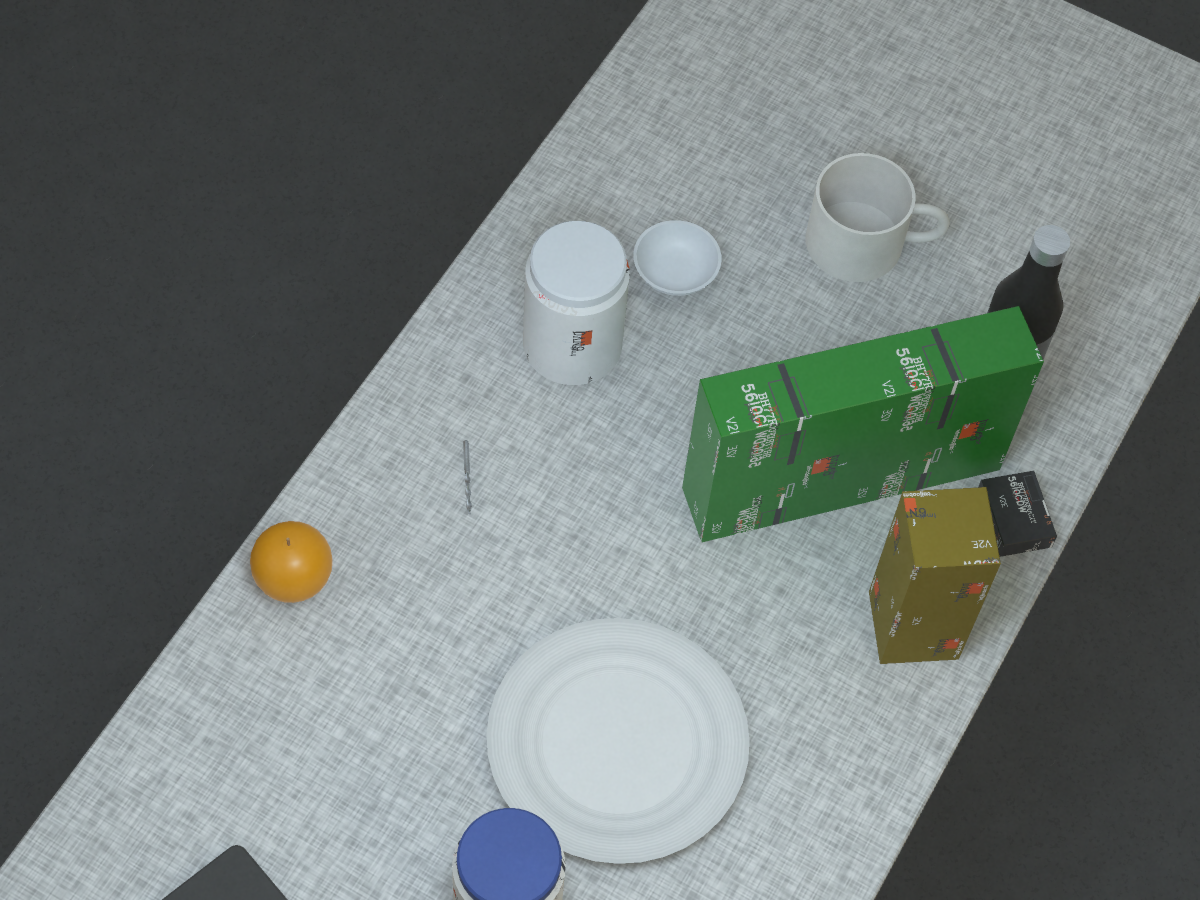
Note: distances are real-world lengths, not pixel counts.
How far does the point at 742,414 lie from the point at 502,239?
39.7 cm

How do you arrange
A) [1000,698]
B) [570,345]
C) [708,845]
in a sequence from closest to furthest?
[708,845], [570,345], [1000,698]

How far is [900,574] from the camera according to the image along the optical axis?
1.875 metres

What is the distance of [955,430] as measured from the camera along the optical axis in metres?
1.978

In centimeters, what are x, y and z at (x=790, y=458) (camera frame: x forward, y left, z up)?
(193.3, -15.8, -0.7)

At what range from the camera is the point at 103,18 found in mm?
3145

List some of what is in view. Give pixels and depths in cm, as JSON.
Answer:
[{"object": "box", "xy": [933, 574], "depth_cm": 183.1}, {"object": "mug", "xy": [865, 217], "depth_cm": 219.9}]

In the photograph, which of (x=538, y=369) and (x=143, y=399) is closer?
(x=538, y=369)

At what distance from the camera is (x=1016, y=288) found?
1.968m

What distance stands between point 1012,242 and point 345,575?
0.706 metres

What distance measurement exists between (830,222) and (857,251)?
3.9cm

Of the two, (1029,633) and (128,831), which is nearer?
(128,831)

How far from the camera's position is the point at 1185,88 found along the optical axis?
7.540 ft

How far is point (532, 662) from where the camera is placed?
76.65 inches

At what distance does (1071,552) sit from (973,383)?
0.958m

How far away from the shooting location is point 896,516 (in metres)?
1.879

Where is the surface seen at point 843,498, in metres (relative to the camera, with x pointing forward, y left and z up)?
(2.031, -0.212, -0.042)

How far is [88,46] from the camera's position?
3121mm
